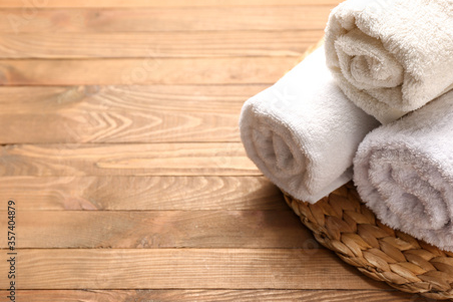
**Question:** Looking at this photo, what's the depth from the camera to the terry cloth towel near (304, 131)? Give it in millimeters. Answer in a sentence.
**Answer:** The range from the camera to the terry cloth towel near (304, 131) is 855 millimetres.

